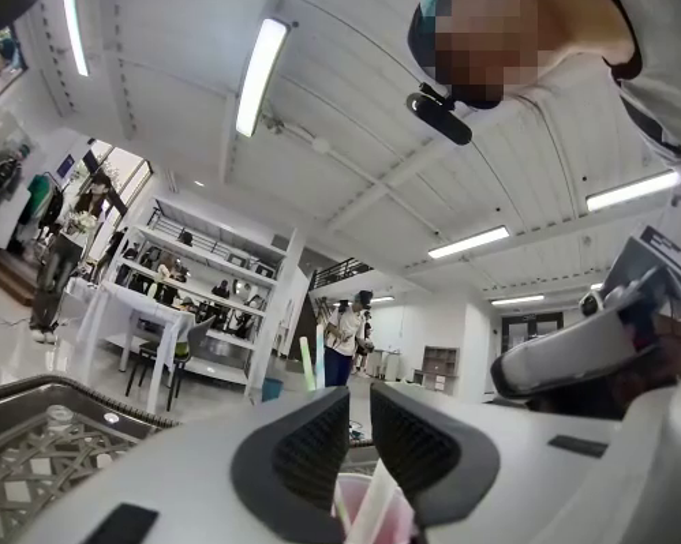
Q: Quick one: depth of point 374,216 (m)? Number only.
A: 2.85
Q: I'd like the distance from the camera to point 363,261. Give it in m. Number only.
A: 3.52
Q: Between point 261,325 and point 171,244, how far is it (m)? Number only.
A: 1.36
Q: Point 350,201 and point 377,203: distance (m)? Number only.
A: 0.37
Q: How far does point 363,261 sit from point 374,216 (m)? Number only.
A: 0.91
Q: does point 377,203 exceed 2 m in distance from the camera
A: Yes
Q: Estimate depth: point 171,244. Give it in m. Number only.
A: 1.86
